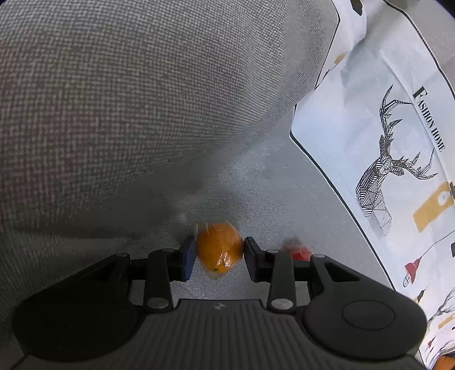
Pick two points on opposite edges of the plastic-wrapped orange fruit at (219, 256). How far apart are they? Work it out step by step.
Actual size ≈ 4.0 cm
Edges: (218, 222), (220, 276)
Size in the image = √((220 − 218)² + (276 − 222)²) = 54 px
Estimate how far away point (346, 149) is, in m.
0.272
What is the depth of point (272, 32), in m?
0.074
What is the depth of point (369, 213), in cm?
27.2
